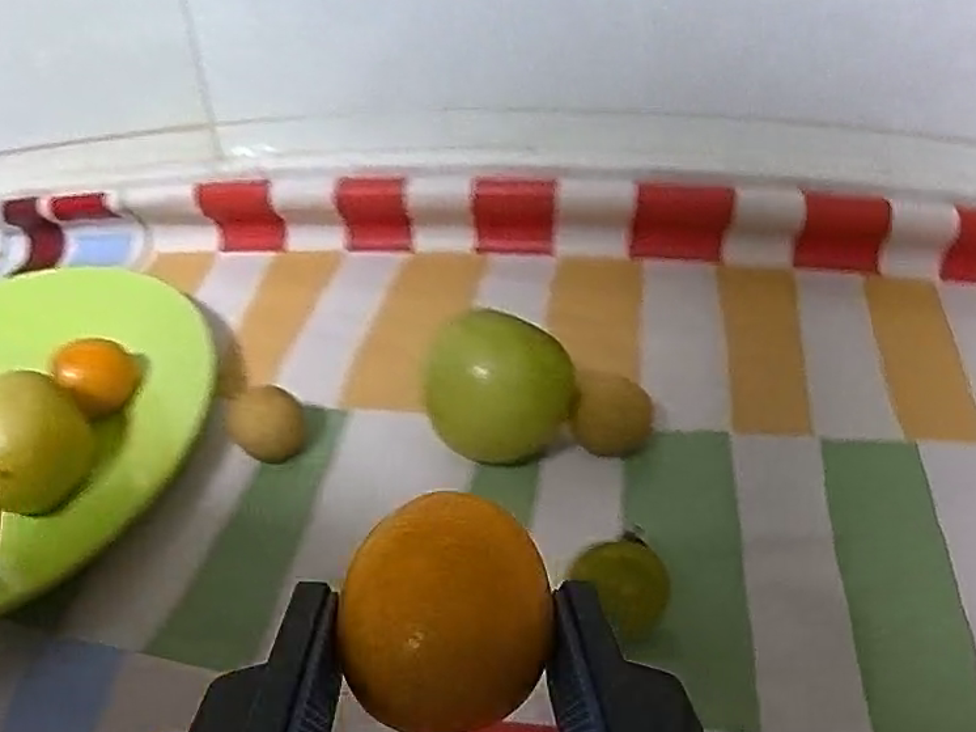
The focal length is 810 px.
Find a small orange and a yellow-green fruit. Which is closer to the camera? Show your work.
Small orange: at (442, 606), depth ≈ 10.4 cm
Yellow-green fruit: at (610, 423), depth ≈ 25.2 cm
Compare the depths: 10.4 < 25.2
Closer: small orange
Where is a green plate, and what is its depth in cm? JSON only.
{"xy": [13, 322], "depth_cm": 34.6}
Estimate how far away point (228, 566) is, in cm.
24.2
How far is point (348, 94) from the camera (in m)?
0.354
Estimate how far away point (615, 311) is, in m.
0.322
